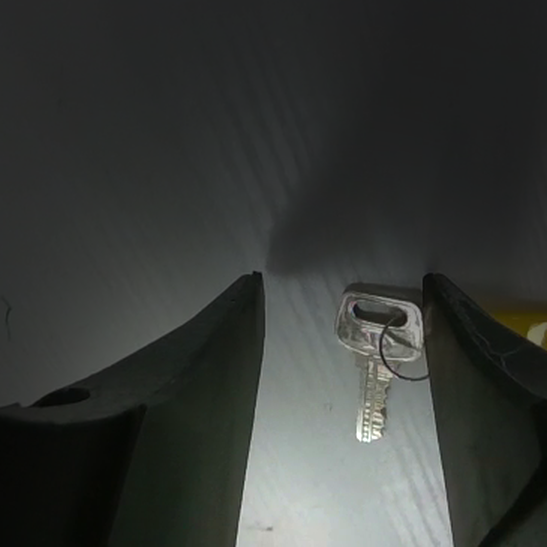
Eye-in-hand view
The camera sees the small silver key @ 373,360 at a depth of 16.6 centimeters.
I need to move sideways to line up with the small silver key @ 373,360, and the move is 0.8 centimeters to the right.
